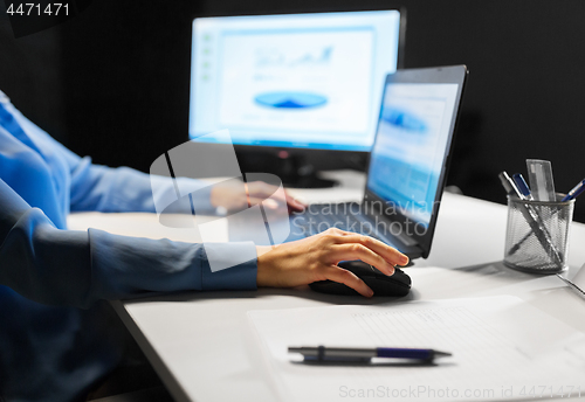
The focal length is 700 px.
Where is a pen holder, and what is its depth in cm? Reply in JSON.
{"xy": [537, 235], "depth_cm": 87.9}
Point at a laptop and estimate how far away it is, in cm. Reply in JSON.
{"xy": [401, 164], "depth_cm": 103.3}
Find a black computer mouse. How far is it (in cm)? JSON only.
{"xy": [370, 281], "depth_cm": 79.0}
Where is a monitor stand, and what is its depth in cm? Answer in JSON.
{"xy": [283, 168], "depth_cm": 155.2}
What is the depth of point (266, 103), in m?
1.398
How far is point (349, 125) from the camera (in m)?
1.350
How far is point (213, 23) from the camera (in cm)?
139.8
